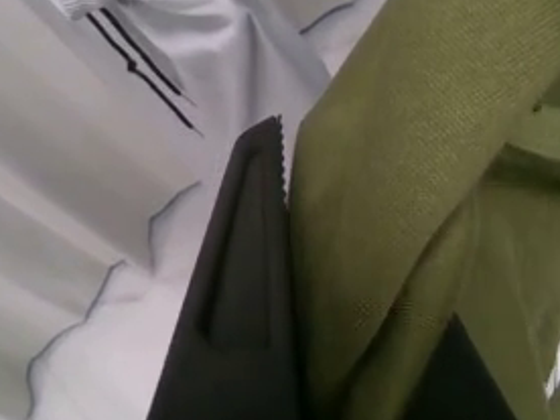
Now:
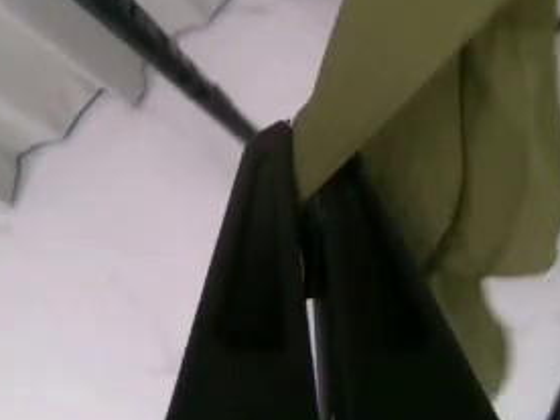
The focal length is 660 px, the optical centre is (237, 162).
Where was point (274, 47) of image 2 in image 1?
[152, 334]
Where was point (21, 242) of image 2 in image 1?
out of view
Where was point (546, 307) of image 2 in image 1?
out of view
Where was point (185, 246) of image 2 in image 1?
out of view
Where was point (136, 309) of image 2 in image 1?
out of view
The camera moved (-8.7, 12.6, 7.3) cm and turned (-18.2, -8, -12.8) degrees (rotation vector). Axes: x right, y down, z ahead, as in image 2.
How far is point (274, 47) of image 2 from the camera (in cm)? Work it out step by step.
Match in image 1: (152, 334)
Lens distortion: small
Without the rotation = (152, 334) rotated by (18.2, 8, 12.8) degrees = (234, 109)
Disparity in y = 109 - 47 = 62 px
Pixels from centre = 109 - 162 = -53 px
Depth = (focal length × move down - pixels from centre × move ahead) / disparity = (660 × 12.6 - (-53) × 7.3) / 62 = (8316 - (-386.9)) / 62 = 8702.9 / 62 = 140.4 cm
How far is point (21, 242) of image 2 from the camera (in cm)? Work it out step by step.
Match in image 1: out of view, so can't triangulate
Depth ≈ 150.7 cm
